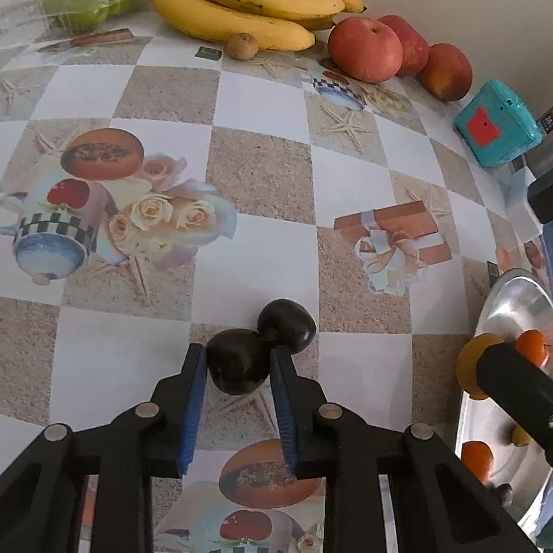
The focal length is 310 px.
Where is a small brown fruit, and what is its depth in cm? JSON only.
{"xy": [241, 46], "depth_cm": 19.3}
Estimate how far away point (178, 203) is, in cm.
16.0
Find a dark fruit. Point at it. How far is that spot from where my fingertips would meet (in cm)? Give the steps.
Where the fingertips would meet: at (233, 351), depth ≈ 13.1 cm
Dark fruit: at (285, 322), depth ≈ 13.0 cm
Ahead = object depth − fingertip depth = 13.0 − 13.1 = -0.1 cm
Right of the fingertips ≈ 2.2 cm
Down from the fingertips ≈ -1.3 cm
Straight-line distance = √(ahead² + right² + down²) = √((-0.1)² + 2.2² + (-1.3)²) = 2.6 cm
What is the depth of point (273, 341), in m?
0.131
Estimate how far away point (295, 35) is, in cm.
20.3
